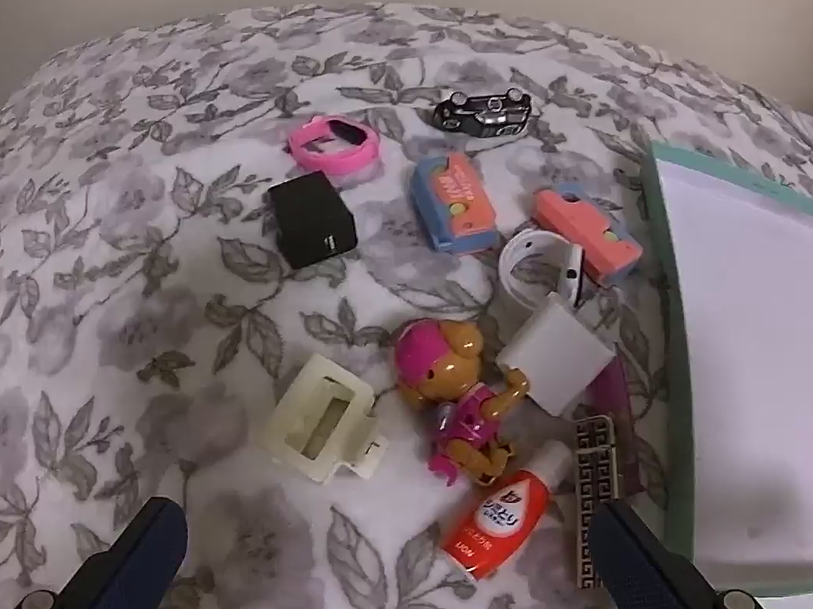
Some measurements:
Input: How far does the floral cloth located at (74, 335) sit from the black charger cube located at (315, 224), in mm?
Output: approximately 179 millimeters
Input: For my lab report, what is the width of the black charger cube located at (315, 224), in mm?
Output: approximately 41 millimeters
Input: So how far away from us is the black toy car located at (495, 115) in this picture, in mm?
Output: approximately 302 millimeters
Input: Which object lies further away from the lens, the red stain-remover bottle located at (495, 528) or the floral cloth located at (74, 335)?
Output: the floral cloth
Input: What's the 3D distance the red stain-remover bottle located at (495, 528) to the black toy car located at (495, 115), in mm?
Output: approximately 276 millimeters
